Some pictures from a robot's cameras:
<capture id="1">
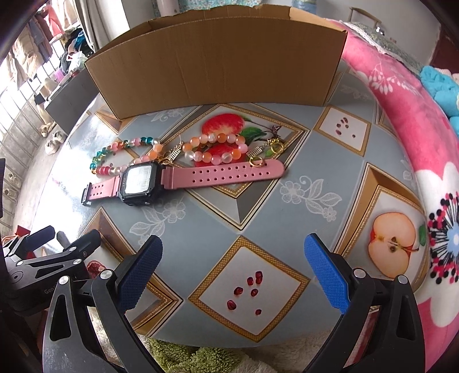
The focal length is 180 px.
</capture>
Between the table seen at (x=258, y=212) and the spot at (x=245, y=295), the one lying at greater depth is the table seen at (x=258, y=212).
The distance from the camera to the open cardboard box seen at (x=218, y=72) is 0.157 meters.
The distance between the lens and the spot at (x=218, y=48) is 0.130 meters.
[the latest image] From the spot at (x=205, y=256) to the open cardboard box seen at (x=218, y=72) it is 0.178 meters.
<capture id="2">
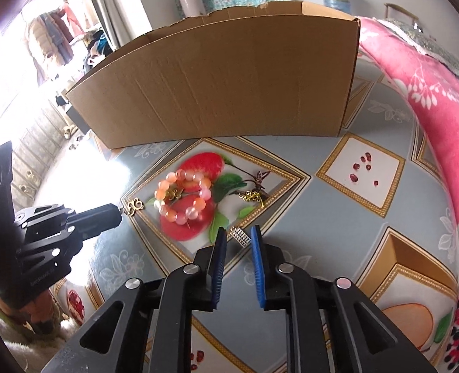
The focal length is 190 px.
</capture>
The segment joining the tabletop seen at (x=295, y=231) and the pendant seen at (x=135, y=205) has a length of 0.146 meters.
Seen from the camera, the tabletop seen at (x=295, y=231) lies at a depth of 0.120 meters.
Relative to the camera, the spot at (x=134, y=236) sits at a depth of 0.149 meters.
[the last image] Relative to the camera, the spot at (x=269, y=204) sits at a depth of 0.135 meters.
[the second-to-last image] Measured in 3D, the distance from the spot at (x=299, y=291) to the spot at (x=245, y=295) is 0.041 meters.
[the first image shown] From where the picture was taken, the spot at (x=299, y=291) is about 0.110 meters away.
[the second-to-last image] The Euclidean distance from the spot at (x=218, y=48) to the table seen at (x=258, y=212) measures 0.158 meters.
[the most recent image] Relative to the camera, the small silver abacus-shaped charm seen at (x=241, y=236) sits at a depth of 0.128 meters.
